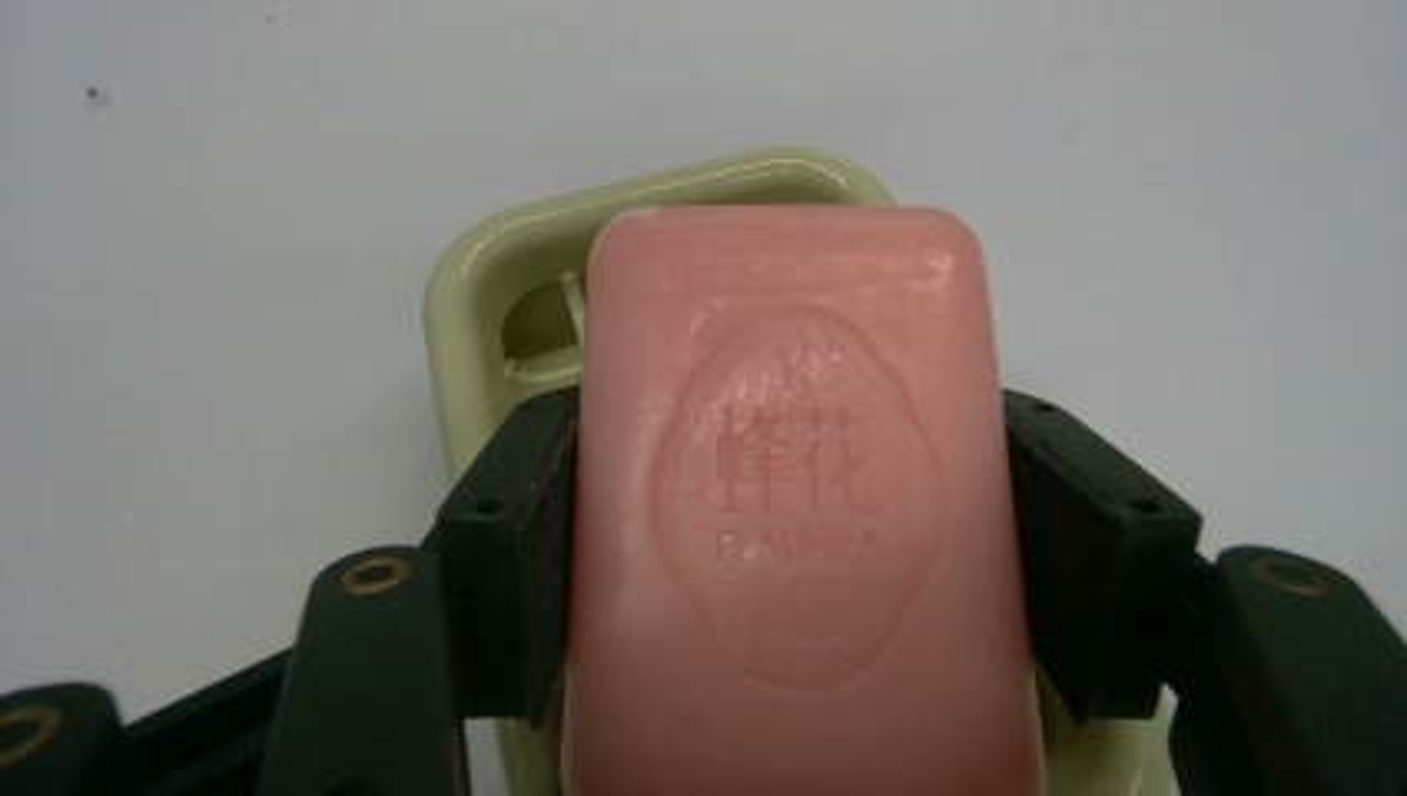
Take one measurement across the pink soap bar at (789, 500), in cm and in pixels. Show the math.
Actual size ≈ 4.8 cm
Endpoints: (579, 500), (1010, 500)
Size in pixels = 1010 − 579 = 431 px
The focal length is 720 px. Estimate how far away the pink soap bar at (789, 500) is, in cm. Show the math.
Distance from the camera = focal length × actual size / size in pixels = 720 × 4.8 / 431 = 8.0 cm
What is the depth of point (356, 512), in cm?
13.7
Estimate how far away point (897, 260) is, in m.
0.085
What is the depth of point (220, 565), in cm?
13.2
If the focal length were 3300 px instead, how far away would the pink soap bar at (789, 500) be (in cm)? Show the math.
Distance from the camera = focal length × actual size / size in pixels = 3300 × 4.8 / 431 = 36.8 cm
